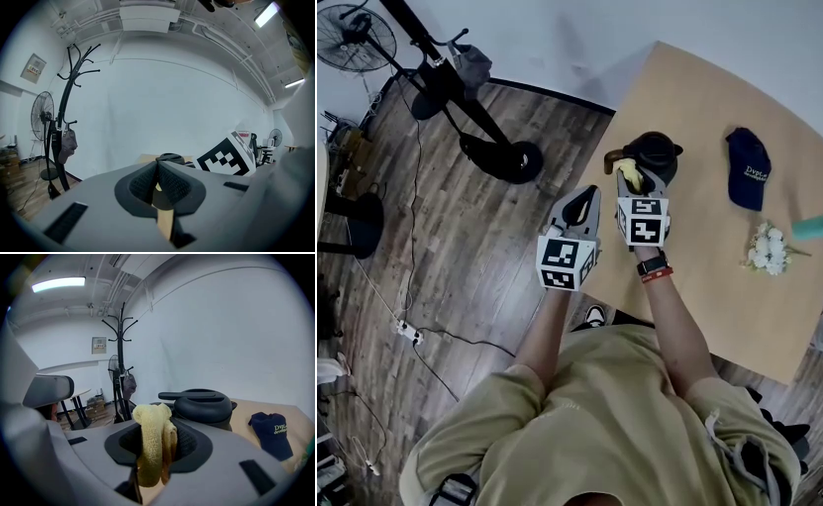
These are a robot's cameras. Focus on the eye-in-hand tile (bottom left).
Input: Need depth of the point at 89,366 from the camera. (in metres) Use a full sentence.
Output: The point at 89,366 sits 1.95 m from the camera.
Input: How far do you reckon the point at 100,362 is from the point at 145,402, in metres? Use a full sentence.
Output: The vector from the point at 100,362 to the point at 145,402 has a length of 2.12 m.
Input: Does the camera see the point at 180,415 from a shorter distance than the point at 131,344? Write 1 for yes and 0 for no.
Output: 1
